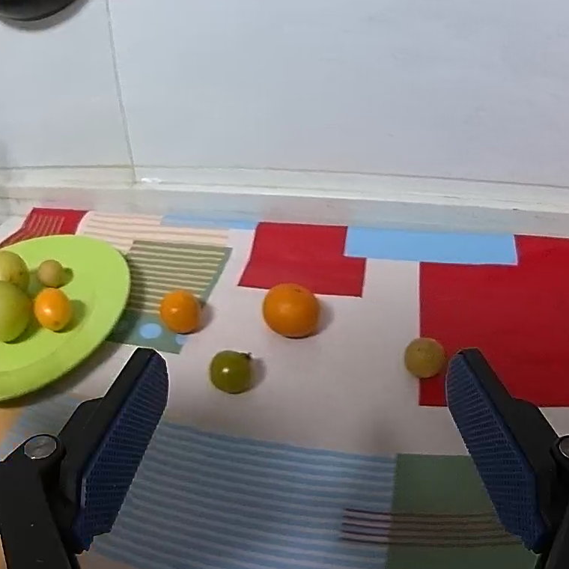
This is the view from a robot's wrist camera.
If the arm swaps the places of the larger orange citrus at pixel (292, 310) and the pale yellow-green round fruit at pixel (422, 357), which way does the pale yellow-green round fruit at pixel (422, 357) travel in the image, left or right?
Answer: left
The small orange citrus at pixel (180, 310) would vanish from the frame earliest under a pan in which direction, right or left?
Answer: right
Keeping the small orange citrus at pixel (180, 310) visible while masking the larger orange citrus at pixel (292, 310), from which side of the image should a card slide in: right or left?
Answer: right
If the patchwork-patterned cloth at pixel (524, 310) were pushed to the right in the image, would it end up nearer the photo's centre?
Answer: no
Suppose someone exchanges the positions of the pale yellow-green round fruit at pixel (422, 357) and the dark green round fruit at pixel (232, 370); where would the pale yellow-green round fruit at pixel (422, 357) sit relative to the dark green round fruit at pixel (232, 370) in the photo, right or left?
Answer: left
